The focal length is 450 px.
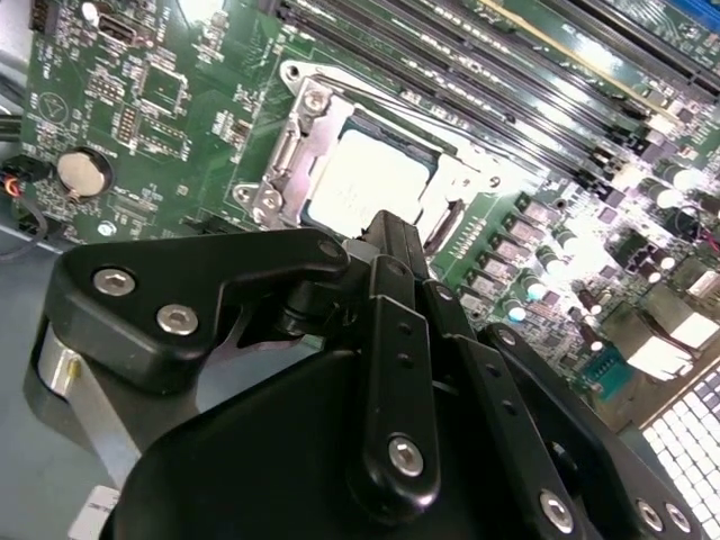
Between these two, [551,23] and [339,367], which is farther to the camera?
[551,23]

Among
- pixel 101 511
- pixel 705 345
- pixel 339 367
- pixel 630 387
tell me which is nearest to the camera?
pixel 339 367

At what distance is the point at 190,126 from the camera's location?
0.614 ft

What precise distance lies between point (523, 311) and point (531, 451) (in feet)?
0.481

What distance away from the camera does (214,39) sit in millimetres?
171

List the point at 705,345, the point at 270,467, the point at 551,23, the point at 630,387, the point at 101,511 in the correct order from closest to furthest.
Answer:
the point at 270,467, the point at 101,511, the point at 551,23, the point at 705,345, the point at 630,387

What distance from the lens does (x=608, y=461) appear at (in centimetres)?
8.9

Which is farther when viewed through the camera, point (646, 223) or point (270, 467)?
point (646, 223)

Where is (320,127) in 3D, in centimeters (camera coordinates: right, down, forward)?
(-1.5, -5.5, 17.8)

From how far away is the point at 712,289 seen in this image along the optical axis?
196 millimetres

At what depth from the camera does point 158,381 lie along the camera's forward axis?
0.231 feet

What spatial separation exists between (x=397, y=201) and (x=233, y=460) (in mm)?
144

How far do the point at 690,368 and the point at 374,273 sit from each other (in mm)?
172

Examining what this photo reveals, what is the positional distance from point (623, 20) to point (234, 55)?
0.469 feet

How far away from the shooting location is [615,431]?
219mm

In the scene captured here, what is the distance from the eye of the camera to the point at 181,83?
17.9cm

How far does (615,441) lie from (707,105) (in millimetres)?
151

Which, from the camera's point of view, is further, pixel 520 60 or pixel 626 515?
pixel 520 60

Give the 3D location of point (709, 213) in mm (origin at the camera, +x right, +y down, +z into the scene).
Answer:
(151, -23, 189)

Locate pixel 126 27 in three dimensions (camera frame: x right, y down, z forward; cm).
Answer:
(-8.3, -8.5, 15.7)

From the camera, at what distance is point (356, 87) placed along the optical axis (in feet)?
0.565

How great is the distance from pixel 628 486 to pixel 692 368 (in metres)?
0.150

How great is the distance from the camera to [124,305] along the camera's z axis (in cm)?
7.1
